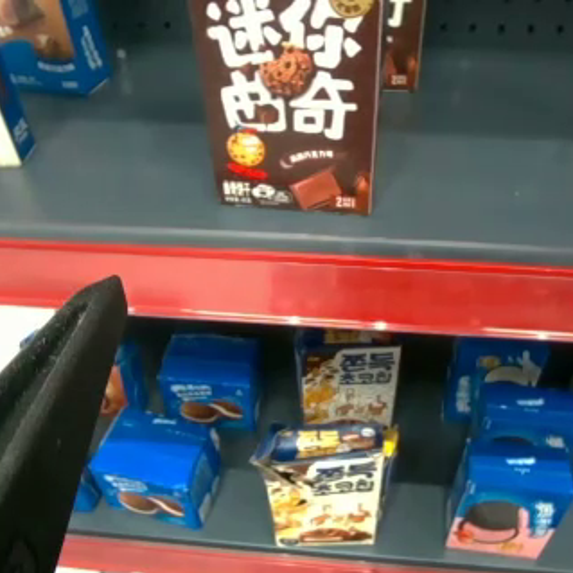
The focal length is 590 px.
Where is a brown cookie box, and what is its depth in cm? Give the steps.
Pixel: (293, 99)
Opposite edges: (207, 107), (376, 107)
Span in pixels = 376 - 207 = 169 px
Physical span ≈ 8.7 cm
Depth = focal length * physical span / span in pixels = 590 * 8.7 / 169 = 30.4 cm
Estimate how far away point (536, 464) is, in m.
0.53
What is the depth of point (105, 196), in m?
0.35
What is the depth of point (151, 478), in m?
0.58
